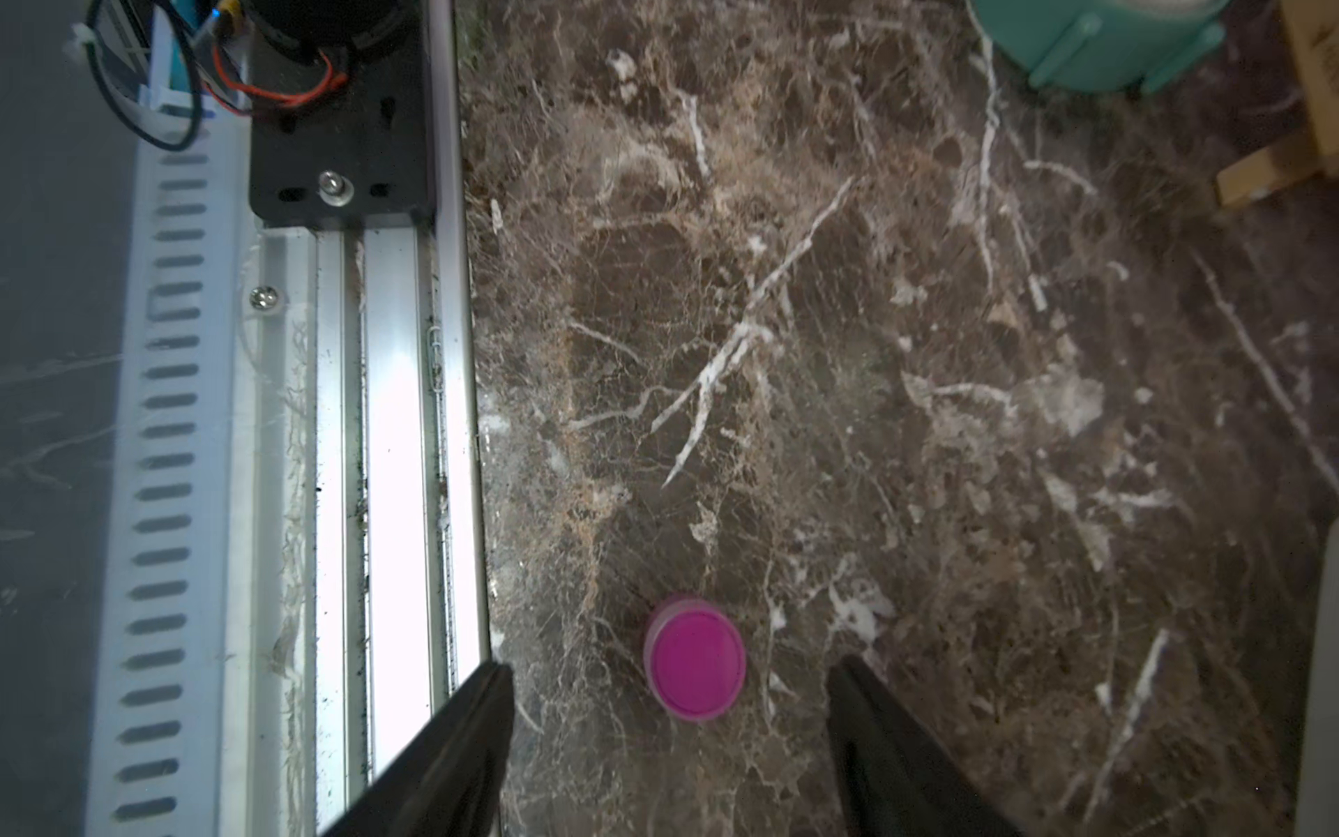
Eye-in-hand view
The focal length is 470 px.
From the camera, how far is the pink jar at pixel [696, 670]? Roughly 15.3cm.
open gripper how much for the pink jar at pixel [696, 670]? The pink jar at pixel [696, 670]: about 3.5cm.
